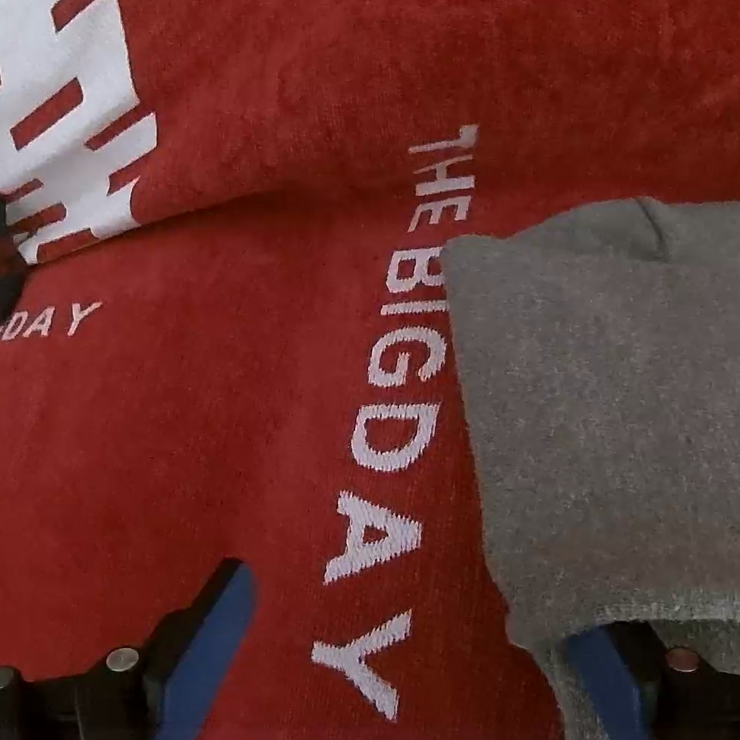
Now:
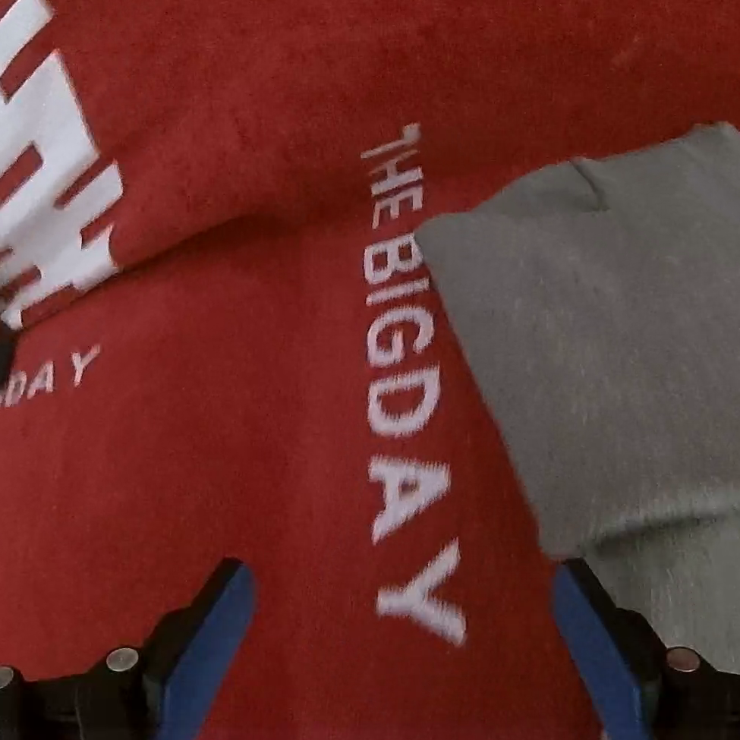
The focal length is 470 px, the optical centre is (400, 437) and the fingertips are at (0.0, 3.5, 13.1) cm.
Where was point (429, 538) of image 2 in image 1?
[382, 598]
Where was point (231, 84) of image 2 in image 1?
[287, 44]
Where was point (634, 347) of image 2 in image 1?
[649, 425]
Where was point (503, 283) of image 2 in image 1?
[516, 326]
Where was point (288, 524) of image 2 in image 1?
[244, 534]
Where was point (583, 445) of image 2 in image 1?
[565, 530]
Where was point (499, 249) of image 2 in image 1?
[521, 285]
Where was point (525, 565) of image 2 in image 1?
[474, 656]
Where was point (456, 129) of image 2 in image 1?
[520, 140]
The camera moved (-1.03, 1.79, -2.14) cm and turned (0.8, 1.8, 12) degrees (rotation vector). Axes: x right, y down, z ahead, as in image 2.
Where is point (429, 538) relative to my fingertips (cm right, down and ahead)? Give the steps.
Same point in image 1: (382, 598)
Lens distortion: small
Without the rotation = (382, 598) rotated by (-0.8, -1.8, -12) degrees = (402, 607)
Parallax in y = 607 - 538 = 69 px
Pixels from centre = 607 - 437 = 170 px
Depth = (focal length * move down - pixels from centre * move ahead) / parallax = (470 * 1.79 - 170 * (-2.14)) / 69 = (841.3 - (-363.8)) / 69 = 1205.1 / 69 = 17.5 cm
Right of the camera = (x - centre x) * depth / focal length = (429 - 400) * 17.5 / 470 = 1.1 cm
Down from the camera = (y - centre y) * depth / focal length = (538 - 437) * 17.5 / 470 = 3.8 cm
From the fingertips = (right, down, depth) - fingertips = (1.1, 3.8, 17.5) - (0.0, 3.5, 13.1) = (1.1, 0.3, 4.4) cm
If I closed now, would that point be between the fingertips? no
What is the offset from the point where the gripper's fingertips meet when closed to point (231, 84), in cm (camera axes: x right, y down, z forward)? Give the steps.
Same point in image 1: (287, 44)
Lens distortion: too large to triangulate
Estimated depth ≈ 19.5 cm
Right of the camera ≈ -9.4 cm
Down from the camera ≈ -19.7 cm
From the fingertips = (right, down, depth) - fingertips = (-9.4, -19.7, 19.5) - (0.0, 3.5, 13.1) = (-9.4, -23.2, 6.4) cm
If I closed now, would that point be between the fingertips? no
